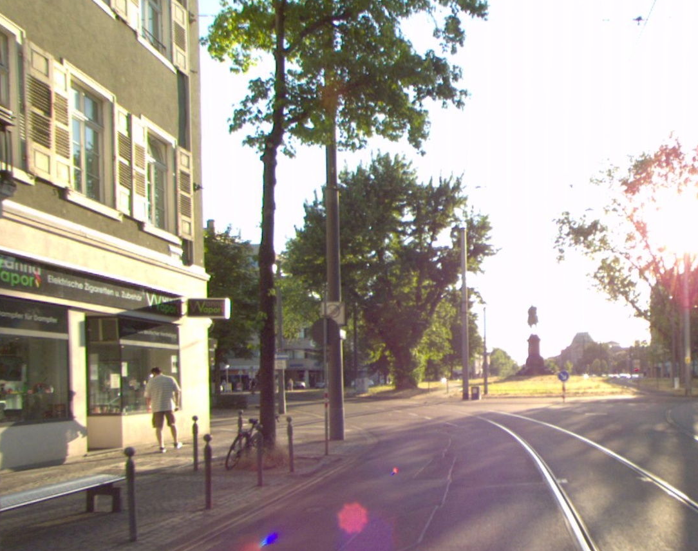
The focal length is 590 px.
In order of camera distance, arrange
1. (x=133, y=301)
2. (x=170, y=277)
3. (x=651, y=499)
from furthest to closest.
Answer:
1. (x=170, y=277)
2. (x=133, y=301)
3. (x=651, y=499)

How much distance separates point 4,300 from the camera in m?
11.7

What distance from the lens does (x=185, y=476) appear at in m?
10.9

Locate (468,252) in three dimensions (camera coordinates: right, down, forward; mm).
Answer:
(10065, -1989, 47747)

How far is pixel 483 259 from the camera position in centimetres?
4874

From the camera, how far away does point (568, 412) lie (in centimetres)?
2515

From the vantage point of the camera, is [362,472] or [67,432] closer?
[362,472]

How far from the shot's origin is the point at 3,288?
11610 mm

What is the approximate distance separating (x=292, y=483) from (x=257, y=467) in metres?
1.14

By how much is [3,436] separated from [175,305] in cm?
572

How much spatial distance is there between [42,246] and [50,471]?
411 cm

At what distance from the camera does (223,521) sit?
24.6 ft

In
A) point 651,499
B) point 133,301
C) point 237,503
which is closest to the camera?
point 651,499

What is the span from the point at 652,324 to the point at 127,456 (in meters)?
49.3

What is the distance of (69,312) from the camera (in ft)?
42.7

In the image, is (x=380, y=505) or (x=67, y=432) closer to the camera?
(x=380, y=505)

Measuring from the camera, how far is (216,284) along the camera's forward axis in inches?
1713

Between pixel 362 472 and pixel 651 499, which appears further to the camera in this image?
pixel 362 472

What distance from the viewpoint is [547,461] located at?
10896mm

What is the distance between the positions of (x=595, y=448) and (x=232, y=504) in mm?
8489

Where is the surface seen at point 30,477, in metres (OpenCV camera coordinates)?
(-5.33, 3.62, 11.49)

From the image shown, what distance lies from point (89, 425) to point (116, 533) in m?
7.50

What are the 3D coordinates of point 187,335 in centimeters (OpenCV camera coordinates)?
(-392, 166, 1687)
